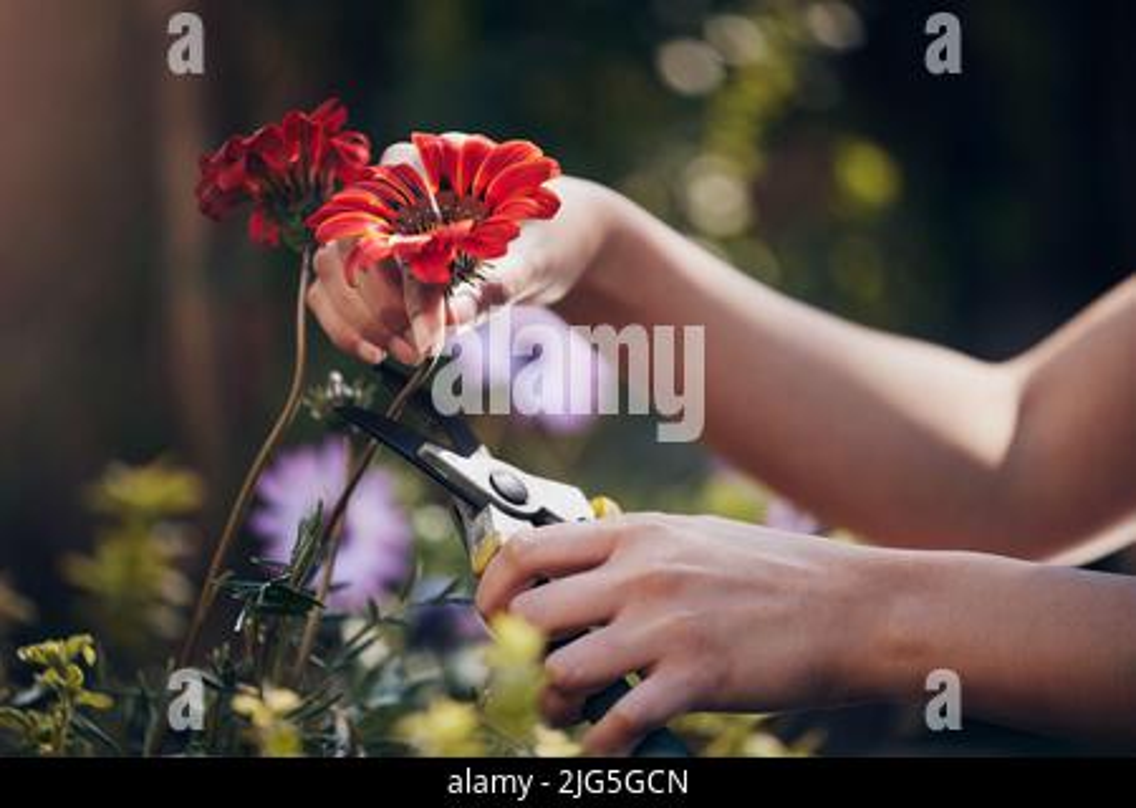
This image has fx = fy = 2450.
What's the real length of the pruning shears @ [493, 506], longest dimension? Answer in m.
Approx. 0.186m.
What's the distance to the pruning shears @ [493, 506] from the camera position? Answer in m.
Approx. 0.918m.
